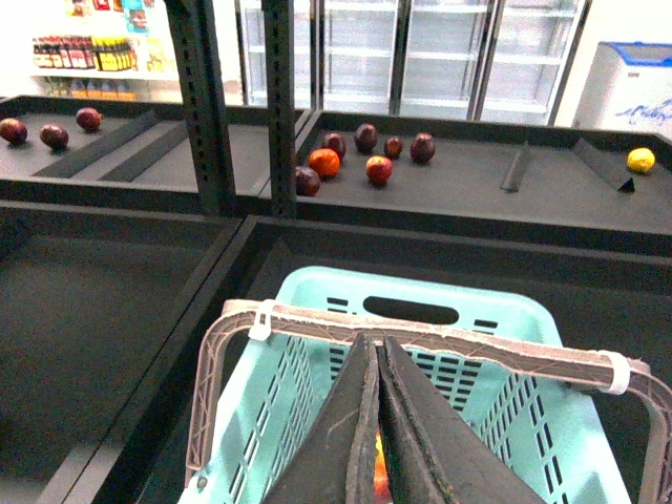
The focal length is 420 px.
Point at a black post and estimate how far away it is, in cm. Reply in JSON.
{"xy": [190, 16], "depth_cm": 65.8}
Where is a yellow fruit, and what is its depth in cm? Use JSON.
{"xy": [641, 158], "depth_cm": 130.6}
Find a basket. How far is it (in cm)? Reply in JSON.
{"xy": [540, 424], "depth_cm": 34.9}
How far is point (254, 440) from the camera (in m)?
0.36
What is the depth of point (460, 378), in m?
0.46
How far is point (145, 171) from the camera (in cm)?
127.0
